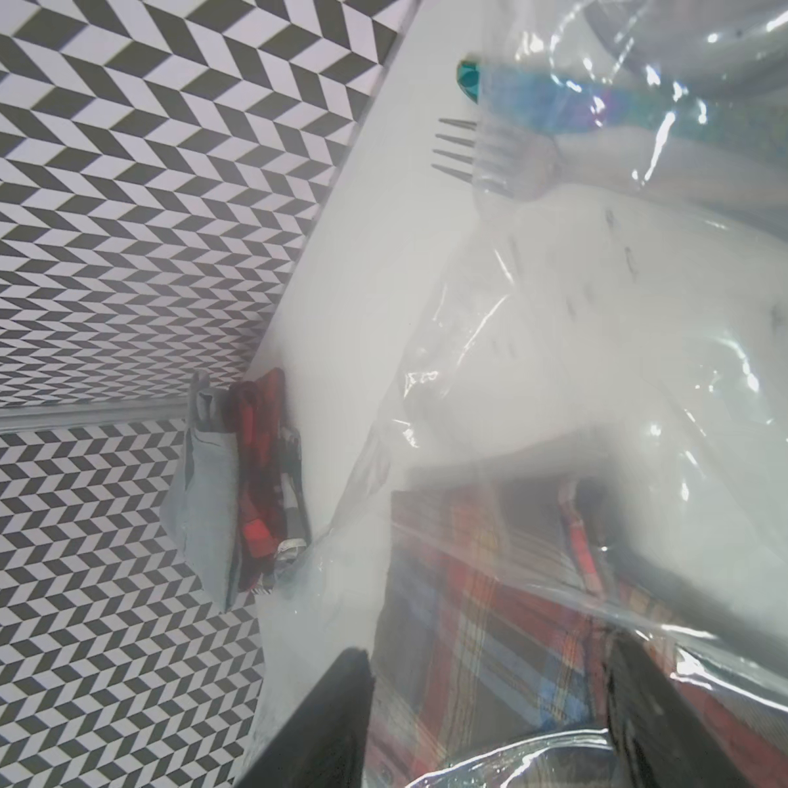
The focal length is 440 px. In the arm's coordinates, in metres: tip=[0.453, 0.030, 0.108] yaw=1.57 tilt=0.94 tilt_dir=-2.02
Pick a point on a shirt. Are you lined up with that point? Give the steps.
Shirt: pixel (482, 613)
Spot straight below the gripper: (670, 528)
Error right in the picture ≈ -0.075 m
Error up in the picture ≈ -0.057 m
Picture right, in the arm's axes = (cos(yaw), sin(yaw)) = (cos(1.57), sin(1.57)) = (0.001, 1.000)
Picture up, in the arm's axes = (-sin(yaw), cos(yaw)) = (-1.000, 0.001)
Move = error right × picture right + error up × picture up = -0.075 × (0.001, 1.000) + (-0.057) × (-1.000, 0.001) = (0.057, -0.075) m
Target = tip + move = (0.453, 0.030) + (0.057, -0.075) = (0.510, -0.045) m
Distance to move = √(0.057² + (-0.075)²) = 0.094 m
Lined up (within 0.02 m)? 0.094 ≥ 0.02, so no
